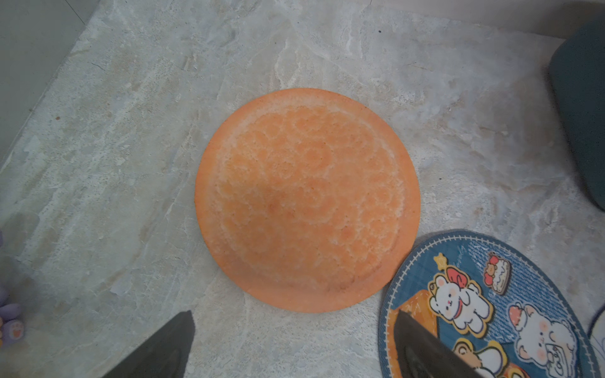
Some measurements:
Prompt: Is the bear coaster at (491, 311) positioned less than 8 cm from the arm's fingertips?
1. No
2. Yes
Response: 1. No

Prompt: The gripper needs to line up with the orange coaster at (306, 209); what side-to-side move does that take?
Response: right by 0.9 cm

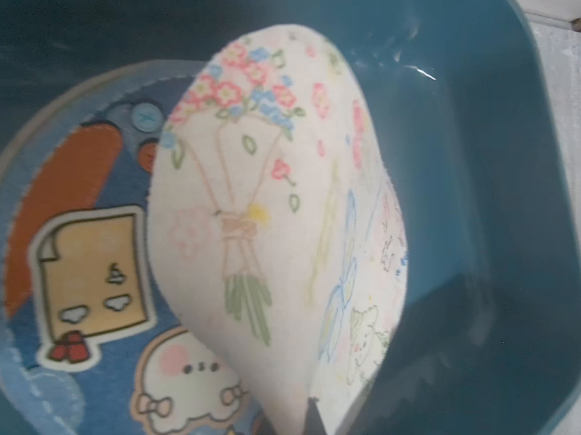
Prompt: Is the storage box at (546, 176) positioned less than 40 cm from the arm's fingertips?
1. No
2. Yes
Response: 2. Yes

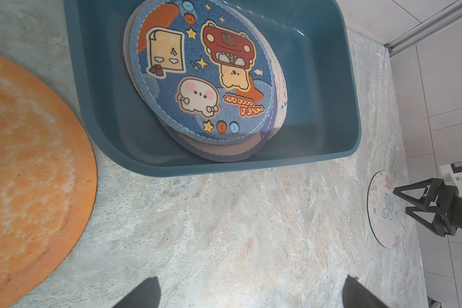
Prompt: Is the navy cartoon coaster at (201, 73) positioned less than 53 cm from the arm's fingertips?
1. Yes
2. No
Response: 1. Yes

